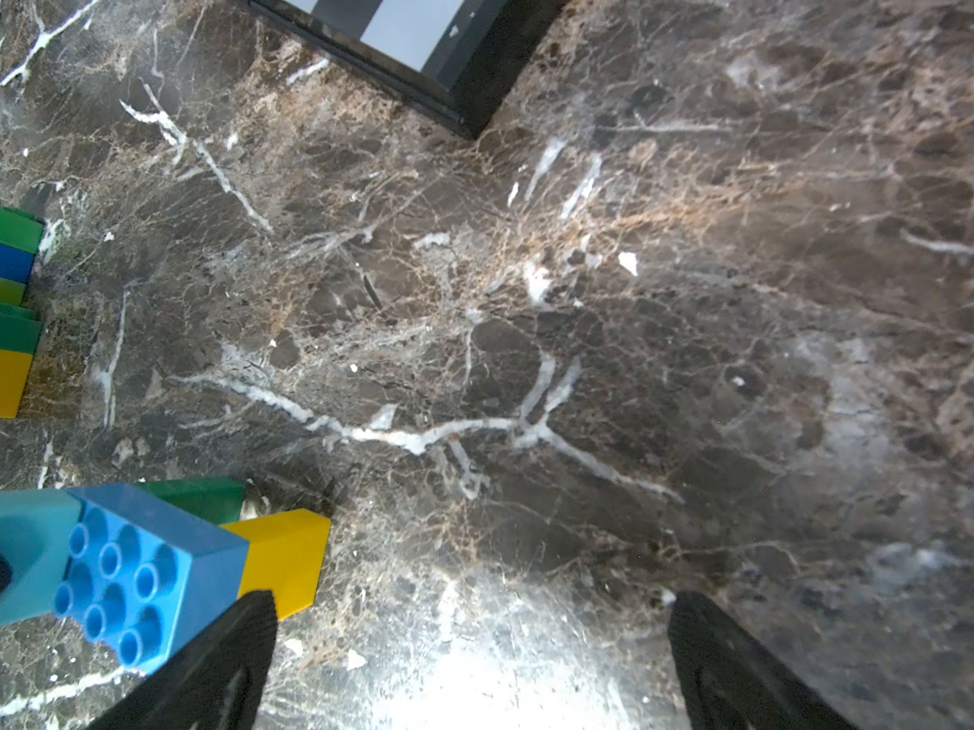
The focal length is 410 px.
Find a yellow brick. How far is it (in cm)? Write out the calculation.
Position in the image: (287, 538)
Edge pixels: (274, 515), (294, 613)
Size in the image = sqrt((294 - 274)^2 + (613 - 515)^2) = 100 px
True size ≈ 3.5 cm
Depth = focal length * true size / size in the image = 410 * 3.5 / 100 = 14.3 cm
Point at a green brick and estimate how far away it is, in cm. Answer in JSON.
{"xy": [22, 234], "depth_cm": 26.4}
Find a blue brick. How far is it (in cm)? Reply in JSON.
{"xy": [156, 566], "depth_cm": 11.1}
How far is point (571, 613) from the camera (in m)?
0.129
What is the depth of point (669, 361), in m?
0.128
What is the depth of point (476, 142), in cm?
16.4
